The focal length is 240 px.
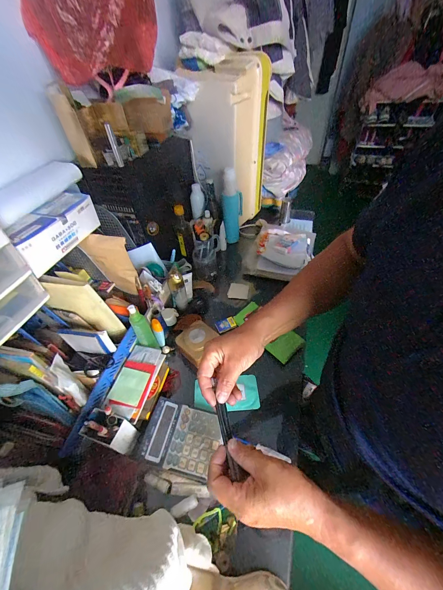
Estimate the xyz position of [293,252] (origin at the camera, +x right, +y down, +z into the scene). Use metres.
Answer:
(0.279, -0.165, 0.946)

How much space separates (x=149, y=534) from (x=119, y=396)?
281 millimetres

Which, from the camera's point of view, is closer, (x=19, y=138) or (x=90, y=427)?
(x=90, y=427)

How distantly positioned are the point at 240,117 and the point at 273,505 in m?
1.013

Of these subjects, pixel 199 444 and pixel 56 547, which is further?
pixel 199 444

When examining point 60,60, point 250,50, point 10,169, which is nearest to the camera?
point 60,60

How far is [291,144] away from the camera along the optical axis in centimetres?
124.9

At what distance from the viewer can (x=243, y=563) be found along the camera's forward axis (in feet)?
1.407

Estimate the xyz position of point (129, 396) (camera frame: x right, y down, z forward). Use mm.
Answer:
(-215, 237, 571)

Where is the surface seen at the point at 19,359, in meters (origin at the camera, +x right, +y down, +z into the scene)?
(-0.370, 0.118, 0.448)

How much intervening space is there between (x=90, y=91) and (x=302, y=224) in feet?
2.932

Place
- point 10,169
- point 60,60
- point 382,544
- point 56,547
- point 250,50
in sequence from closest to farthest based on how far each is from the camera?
point 382,544
point 56,547
point 60,60
point 10,169
point 250,50

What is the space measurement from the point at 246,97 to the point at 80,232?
69.2 cm

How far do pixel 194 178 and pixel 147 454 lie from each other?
35.21 inches

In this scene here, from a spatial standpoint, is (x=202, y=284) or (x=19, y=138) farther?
(x=202, y=284)

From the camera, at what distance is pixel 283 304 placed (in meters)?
0.411

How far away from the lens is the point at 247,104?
0.828m

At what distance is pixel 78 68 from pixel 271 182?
842mm

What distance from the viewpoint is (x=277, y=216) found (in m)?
1.260

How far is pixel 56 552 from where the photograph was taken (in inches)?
11.90

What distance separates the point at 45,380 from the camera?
47.7cm

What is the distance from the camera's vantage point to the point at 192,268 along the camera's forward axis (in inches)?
35.64

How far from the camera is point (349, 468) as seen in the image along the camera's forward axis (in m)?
0.482
